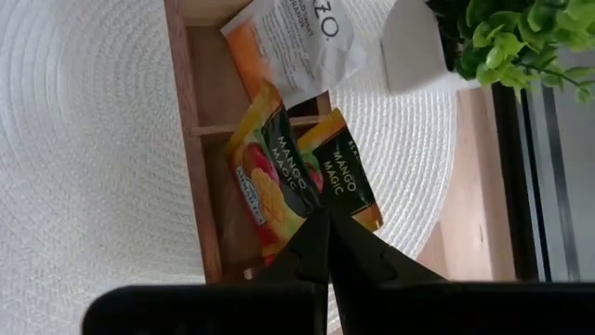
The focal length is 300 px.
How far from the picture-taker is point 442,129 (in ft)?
0.81

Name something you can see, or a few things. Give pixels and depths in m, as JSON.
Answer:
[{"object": "white sachet", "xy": [297, 42], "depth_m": 0.162}]

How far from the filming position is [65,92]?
0.18 metres

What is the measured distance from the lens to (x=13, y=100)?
171 mm

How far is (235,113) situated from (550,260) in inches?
10.93

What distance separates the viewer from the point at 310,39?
0.516ft

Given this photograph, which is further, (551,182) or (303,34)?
(551,182)

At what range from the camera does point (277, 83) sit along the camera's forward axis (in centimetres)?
17.4

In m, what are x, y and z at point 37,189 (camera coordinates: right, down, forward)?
(-0.153, 0.012, 0.171)

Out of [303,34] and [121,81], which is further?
[121,81]

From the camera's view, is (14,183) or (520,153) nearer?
(14,183)

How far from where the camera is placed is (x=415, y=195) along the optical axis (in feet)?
0.77

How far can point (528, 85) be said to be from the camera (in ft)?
0.47

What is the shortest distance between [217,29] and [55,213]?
0.14m

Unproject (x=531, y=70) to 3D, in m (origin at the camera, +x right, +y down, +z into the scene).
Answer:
(0.106, -0.046, 0.139)

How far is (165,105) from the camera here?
0.19m

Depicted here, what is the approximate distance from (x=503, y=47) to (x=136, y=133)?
0.662 ft

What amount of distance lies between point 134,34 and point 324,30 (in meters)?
0.13
